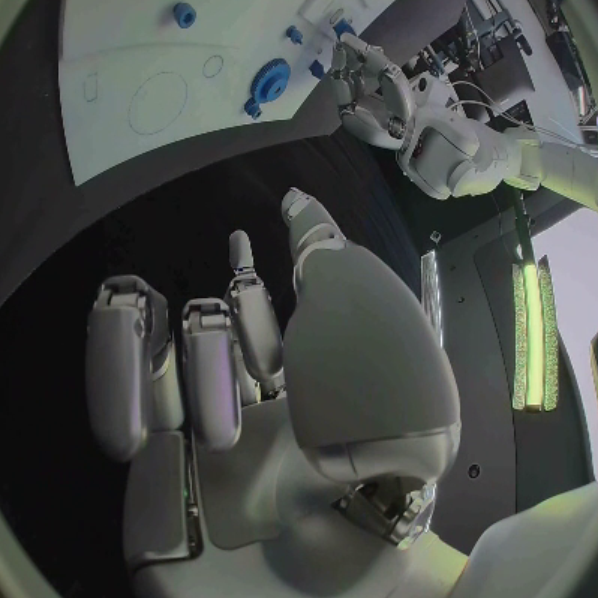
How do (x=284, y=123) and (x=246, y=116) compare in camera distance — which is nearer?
(x=246, y=116)

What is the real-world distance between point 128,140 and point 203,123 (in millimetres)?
100

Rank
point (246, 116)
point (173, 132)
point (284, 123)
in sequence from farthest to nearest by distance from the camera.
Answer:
point (284, 123), point (246, 116), point (173, 132)

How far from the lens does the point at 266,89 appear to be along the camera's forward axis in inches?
7.95

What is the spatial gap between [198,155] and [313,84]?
23.7 centimetres

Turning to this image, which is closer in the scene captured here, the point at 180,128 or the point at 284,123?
the point at 180,128

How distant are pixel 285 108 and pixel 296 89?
4.6 cm

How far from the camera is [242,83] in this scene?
18.1cm

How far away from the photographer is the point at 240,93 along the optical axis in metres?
0.196

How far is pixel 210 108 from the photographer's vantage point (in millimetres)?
183

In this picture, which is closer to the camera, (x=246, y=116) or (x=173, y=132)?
(x=173, y=132)

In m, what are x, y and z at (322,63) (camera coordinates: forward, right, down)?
(0.243, 0.043, -0.313)

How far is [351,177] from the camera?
164.4 centimetres

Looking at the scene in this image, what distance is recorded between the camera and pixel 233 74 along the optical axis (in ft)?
0.523

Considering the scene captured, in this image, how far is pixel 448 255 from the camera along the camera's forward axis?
2.127 metres

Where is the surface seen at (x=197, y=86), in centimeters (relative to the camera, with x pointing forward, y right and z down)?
(14.0, -10.3, -17.0)

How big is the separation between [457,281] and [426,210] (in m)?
0.842

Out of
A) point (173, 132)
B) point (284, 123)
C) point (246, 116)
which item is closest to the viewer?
point (173, 132)

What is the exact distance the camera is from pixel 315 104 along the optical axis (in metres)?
0.377

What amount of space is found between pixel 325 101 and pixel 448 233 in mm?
2631

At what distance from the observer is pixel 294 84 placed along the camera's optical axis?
255mm

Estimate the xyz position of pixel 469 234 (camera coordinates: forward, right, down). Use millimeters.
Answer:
(2002, 2219, -620)

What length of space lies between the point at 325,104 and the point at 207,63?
0.394 metres
